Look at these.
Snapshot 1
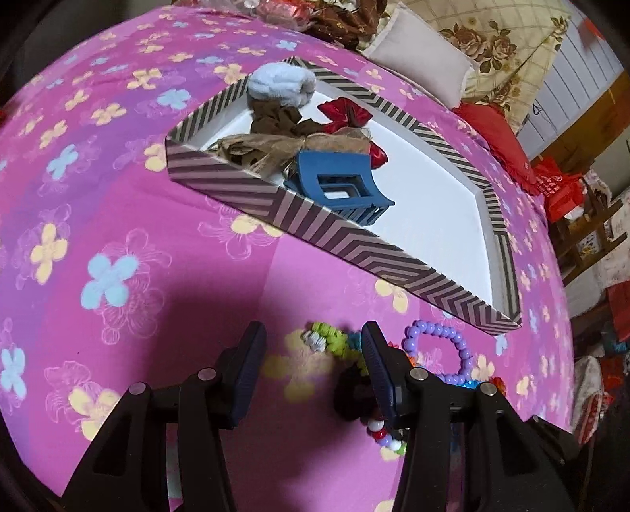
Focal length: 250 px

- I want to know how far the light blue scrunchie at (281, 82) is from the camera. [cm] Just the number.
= 16.9
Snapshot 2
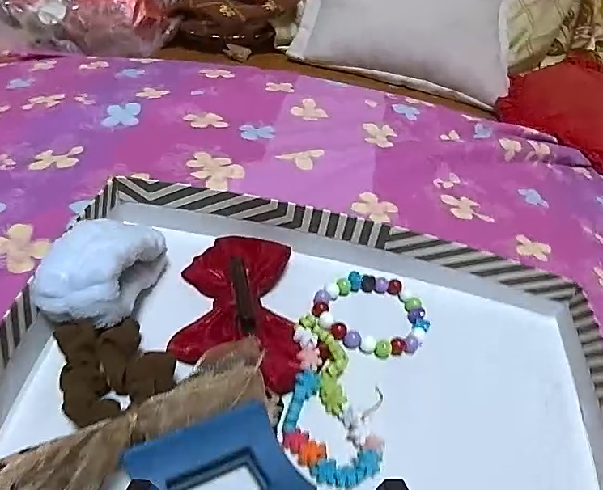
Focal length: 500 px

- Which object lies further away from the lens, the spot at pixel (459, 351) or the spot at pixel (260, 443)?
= spot at pixel (459, 351)
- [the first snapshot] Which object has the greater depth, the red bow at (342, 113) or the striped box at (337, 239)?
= red bow
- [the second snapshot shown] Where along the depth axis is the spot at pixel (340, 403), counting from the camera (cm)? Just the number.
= 23.3
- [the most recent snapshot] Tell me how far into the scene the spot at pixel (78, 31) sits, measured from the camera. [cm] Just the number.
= 72.7
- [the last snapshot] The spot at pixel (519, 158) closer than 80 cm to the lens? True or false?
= True
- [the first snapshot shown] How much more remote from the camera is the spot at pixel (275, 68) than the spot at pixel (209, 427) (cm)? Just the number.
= 11.8
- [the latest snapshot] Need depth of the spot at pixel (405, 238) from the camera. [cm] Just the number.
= 31.7
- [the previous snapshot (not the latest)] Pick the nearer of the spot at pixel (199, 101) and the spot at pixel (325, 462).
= spot at pixel (325, 462)
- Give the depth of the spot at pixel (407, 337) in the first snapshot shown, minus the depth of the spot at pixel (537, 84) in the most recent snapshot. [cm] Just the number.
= -64.8
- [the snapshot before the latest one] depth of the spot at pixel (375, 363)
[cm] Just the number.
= 9.0
